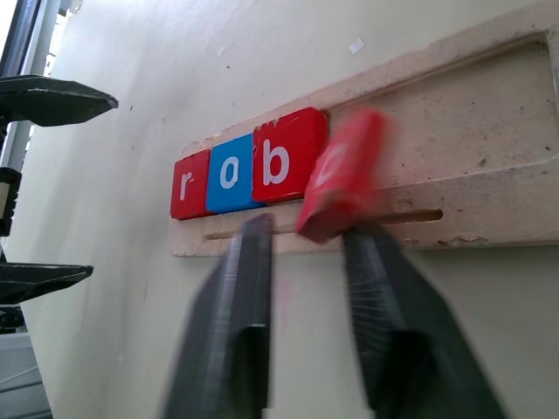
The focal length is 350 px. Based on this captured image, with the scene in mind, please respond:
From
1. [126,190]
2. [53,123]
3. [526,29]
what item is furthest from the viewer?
[126,190]

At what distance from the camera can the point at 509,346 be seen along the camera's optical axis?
0.079m

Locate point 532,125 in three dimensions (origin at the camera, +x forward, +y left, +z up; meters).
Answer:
(0.082, -0.062, 0.020)

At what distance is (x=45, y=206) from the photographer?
39.2 centimetres

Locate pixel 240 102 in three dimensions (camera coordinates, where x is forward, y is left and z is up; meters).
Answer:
(0.175, 0.018, 0.054)

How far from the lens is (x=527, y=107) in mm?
83

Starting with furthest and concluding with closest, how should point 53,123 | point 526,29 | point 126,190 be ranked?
point 126,190 > point 53,123 > point 526,29

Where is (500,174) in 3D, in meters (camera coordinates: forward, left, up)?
(0.084, -0.055, 0.008)

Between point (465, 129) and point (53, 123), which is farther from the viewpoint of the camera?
point (53, 123)

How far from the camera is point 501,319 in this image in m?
0.080

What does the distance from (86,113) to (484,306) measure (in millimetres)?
178

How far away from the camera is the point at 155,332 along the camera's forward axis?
18.6 centimetres

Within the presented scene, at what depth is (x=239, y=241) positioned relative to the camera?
8.1 cm

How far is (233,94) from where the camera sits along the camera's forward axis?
180 millimetres

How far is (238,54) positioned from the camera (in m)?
0.183

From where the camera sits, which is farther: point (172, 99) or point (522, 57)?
point (172, 99)

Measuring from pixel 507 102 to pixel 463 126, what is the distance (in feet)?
0.036

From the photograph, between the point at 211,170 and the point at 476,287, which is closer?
the point at 476,287

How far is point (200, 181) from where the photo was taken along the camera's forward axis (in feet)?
0.540

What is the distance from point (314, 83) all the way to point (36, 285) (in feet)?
0.458

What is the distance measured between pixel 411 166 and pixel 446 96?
22mm

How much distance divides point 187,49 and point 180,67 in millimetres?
12

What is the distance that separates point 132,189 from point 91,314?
96 millimetres
